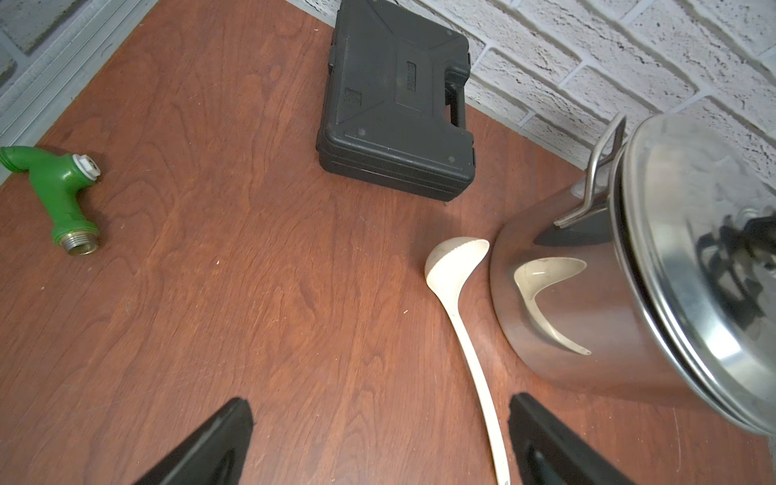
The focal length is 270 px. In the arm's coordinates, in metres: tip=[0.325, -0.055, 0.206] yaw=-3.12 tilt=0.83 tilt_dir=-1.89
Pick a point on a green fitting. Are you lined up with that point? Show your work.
Green fitting: at (60, 176)
Going straight down, the gripper lands at: (313, 362)
Error right in the image ~ -0.218 m
Error up in the image ~ 0.143 m
Image right, in the arm's axes = (cos(yaw), sin(yaw)) = (cos(-3.12), sin(-3.12)) = (-1.000, -0.022)
Image up, in the arm's axes = (-sin(yaw), cos(yaw)) = (0.022, -1.000)
Move = error right * image right + error up * image up = -0.218 * (-1.000, -0.022) + 0.143 * (0.022, -1.000) = (0.221, -0.138) m
New position = tip + move = (0.325, -0.055) + (0.221, -0.138) = (0.546, -0.193) m
Length of the move = sqrt(0.221**2 + (-0.138)**2) = 0.261 m
Lined up (within 0.02 m)? 0.261 >= 0.02, so no
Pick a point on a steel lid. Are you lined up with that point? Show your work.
Steel lid: at (699, 206)
Going straight down, the gripper lands at: (313, 362)
Error right in the image ~ 0.263 m
Error up in the image ~ 0.113 m
Image right, in the arm's axes = (cos(yaw), sin(yaw)) = (cos(-3.12), sin(-3.12)) = (-1.000, -0.022)
Image up, in the arm's axes = (-sin(yaw), cos(yaw)) = (0.022, -1.000)
Move = error right * image right + error up * image up = 0.263 * (-1.000, -0.022) + 0.113 * (0.022, -1.000) = (-0.261, -0.119) m
New position = tip + move = (0.325, -0.055) + (-0.261, -0.119) = (0.064, -0.174) m
Length of the move = sqrt((-0.261)**2 + (-0.119)**2) = 0.287 m
Lined up (within 0.02 m)? 0.287 >= 0.02, so no
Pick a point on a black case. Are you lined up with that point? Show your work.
Black case: at (392, 140)
Going straight down, the gripper lands at: (313, 362)
Error right in the image ~ 0.061 m
Error up in the image ~ 0.216 m
Image right, in the arm's axes = (cos(yaw), sin(yaw)) = (cos(-3.12), sin(-3.12)) = (-1.000, -0.022)
Image up, in the arm's axes = (-sin(yaw), cos(yaw)) = (0.022, -1.000)
Move = error right * image right + error up * image up = 0.061 * (-1.000, -0.022) + 0.216 * (0.022, -1.000) = (-0.056, -0.217) m
New position = tip + move = (0.325, -0.055) + (-0.056, -0.217) = (0.269, -0.272) m
Length of the move = sqrt((-0.056)**2 + (-0.217)**2) = 0.224 m
Lined up (within 0.02 m)? 0.224 >= 0.02, so no
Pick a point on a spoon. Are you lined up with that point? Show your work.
Spoon: at (456, 256)
Going straight down, the gripper lands at: (313, 362)
Error right in the image ~ 0.137 m
Error up in the image ~ 0.100 m
Image right, in the arm's axes = (cos(yaw), sin(yaw)) = (cos(-3.12), sin(-3.12)) = (-1.000, -0.022)
Image up, in the arm's axes = (-sin(yaw), cos(yaw)) = (0.022, -1.000)
Move = error right * image right + error up * image up = 0.137 * (-1.000, -0.022) + 0.100 * (0.022, -1.000) = (-0.135, -0.103) m
New position = tip + move = (0.325, -0.055) + (-0.135, -0.103) = (0.190, -0.158) m
Length of the move = sqrt((-0.135)**2 + (-0.103)**2) = 0.170 m
Lined up (within 0.02 m)? 0.170 >= 0.02, so no
